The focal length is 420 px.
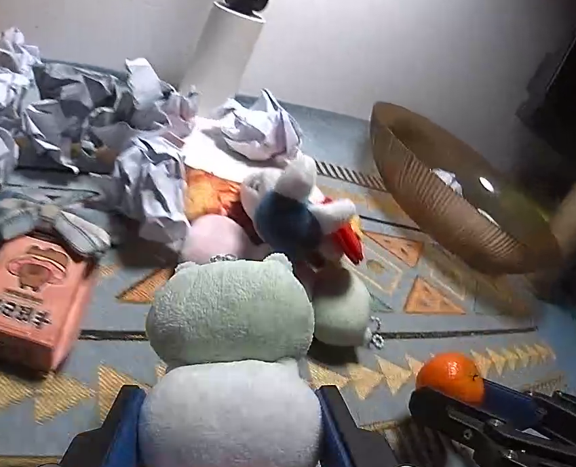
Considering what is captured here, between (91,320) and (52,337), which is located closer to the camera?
(52,337)

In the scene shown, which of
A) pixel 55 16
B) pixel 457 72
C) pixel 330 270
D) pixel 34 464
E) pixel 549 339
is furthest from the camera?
pixel 457 72

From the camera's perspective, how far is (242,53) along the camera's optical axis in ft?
1.08

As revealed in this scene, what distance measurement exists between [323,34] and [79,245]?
1.199ft

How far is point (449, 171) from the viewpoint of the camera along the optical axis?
0.56 metres

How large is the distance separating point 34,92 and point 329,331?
0.796 ft

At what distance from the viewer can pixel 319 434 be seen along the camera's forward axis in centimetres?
10.1

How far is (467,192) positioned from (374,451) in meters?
0.53

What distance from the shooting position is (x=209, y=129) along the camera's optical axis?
13.43 inches

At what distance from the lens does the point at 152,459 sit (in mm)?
90

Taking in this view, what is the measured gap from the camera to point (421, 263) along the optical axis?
0.37 meters

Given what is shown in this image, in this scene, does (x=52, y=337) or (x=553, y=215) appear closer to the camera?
(x=52, y=337)

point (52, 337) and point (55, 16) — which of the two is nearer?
point (52, 337)

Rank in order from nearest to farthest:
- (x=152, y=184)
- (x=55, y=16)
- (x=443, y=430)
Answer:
(x=443, y=430) < (x=152, y=184) < (x=55, y=16)

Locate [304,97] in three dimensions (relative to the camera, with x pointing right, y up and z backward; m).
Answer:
(0.023, 0.160, -0.472)

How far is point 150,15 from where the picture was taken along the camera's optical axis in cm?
34.9

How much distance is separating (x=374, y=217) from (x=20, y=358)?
327 millimetres

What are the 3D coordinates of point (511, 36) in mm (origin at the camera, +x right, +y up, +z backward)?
(331, 291, -494)

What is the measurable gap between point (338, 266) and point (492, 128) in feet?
1.68

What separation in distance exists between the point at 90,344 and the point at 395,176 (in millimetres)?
305

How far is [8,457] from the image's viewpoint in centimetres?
10.9

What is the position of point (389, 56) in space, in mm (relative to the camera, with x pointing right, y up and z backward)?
(127, 216, -468)

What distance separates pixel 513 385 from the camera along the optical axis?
29.5 cm
